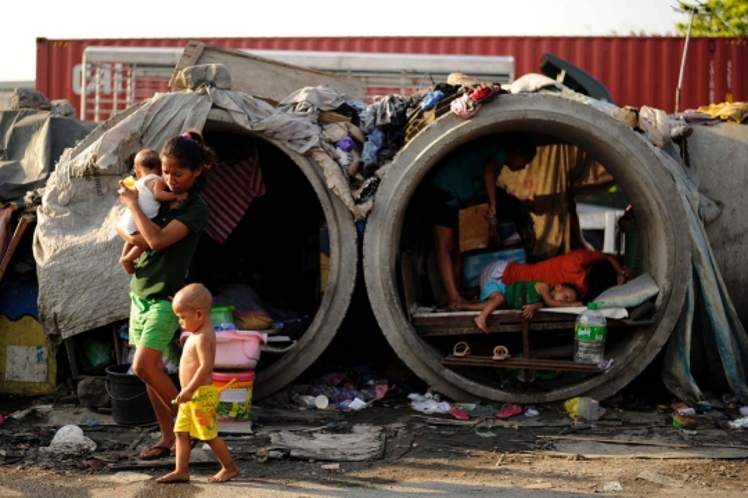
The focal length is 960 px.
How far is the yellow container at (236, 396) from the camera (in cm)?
628.1
